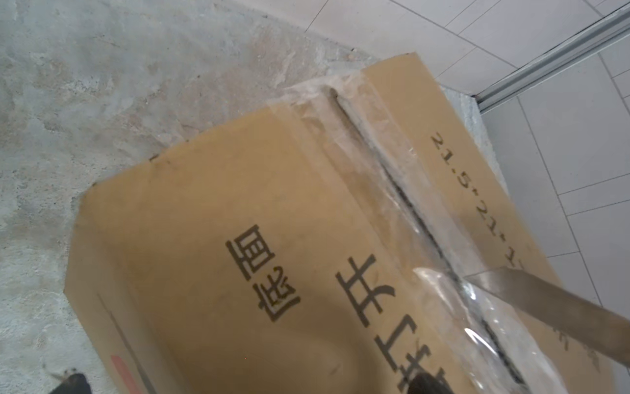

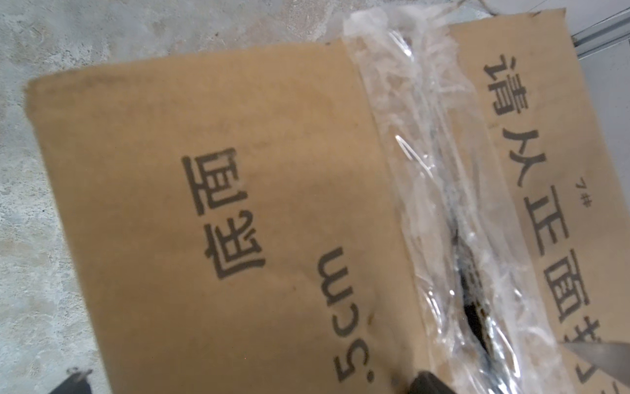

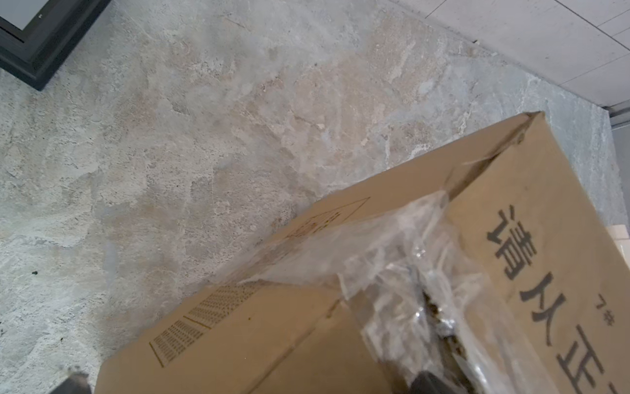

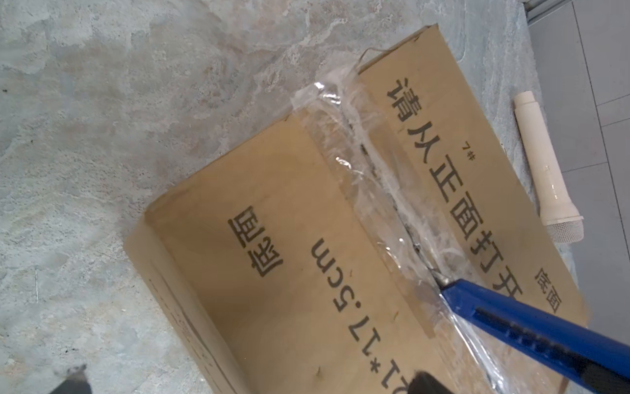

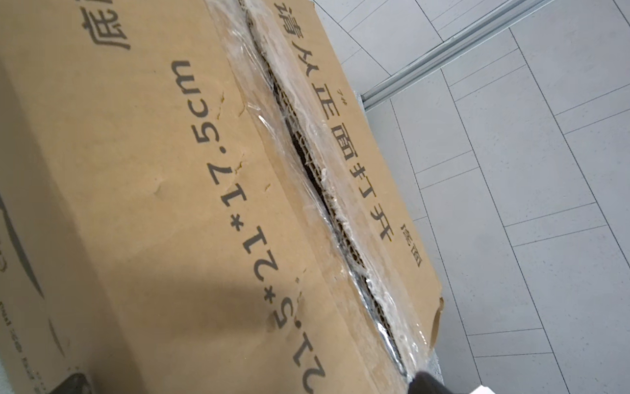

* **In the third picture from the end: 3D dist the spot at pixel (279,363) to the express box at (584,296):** 129 millimetres
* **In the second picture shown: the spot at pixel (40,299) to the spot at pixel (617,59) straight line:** 841 millimetres
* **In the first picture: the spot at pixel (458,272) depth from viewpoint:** 148 millimetres
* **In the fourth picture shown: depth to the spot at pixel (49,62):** 247 millimetres
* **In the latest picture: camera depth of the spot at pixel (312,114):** 171 millimetres
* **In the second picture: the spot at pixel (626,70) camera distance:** 635 millimetres
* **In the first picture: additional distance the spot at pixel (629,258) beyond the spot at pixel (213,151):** 535 millimetres
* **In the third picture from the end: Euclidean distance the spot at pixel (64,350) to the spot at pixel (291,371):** 195 millimetres
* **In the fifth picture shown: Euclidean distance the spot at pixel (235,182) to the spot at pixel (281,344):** 54 millimetres
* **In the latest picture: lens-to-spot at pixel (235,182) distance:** 115 millimetres
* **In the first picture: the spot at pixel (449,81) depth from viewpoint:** 728 millimetres
